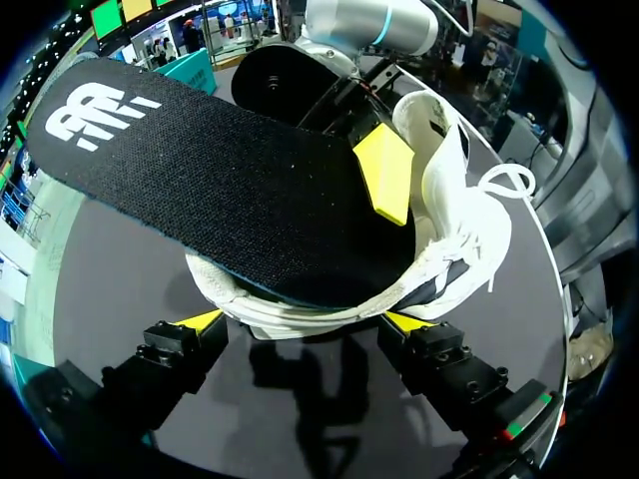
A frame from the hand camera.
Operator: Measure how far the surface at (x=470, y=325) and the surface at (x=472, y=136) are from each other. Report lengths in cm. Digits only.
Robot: 40
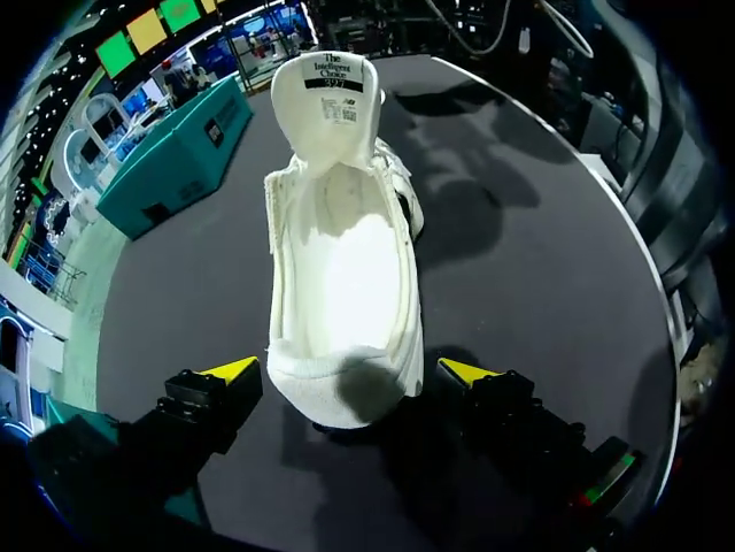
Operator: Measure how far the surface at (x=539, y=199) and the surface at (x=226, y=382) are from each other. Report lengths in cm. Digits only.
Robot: 33
